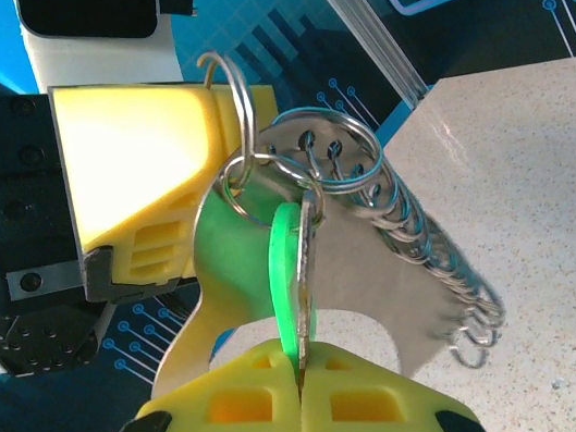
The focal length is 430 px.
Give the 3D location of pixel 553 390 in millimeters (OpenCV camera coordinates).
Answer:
(208, 136, 328)

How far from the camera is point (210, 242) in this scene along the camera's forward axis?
0.317 ft

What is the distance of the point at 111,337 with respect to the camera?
714mm

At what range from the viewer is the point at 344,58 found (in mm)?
807

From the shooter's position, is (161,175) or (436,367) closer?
(161,175)

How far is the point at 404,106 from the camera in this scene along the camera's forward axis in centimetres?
86.9

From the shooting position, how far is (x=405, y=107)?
0.865 m

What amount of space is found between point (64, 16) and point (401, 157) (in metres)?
0.636

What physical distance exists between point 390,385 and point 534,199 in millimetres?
468

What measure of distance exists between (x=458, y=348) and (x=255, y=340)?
0.334m

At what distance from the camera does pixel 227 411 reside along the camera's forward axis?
0.239ft

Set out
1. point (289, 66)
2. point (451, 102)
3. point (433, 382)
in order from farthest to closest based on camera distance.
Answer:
point (289, 66)
point (451, 102)
point (433, 382)

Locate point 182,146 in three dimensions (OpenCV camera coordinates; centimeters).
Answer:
(-1.8, -1.2, 7.5)

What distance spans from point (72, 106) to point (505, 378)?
39.2cm

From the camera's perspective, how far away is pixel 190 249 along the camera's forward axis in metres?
0.101

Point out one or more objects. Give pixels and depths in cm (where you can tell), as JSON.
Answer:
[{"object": "keyring", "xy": [330, 152]}, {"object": "green key", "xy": [289, 268], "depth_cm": 7.5}]

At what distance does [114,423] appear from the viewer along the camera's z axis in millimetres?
740

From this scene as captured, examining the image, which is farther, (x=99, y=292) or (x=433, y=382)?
(x=433, y=382)
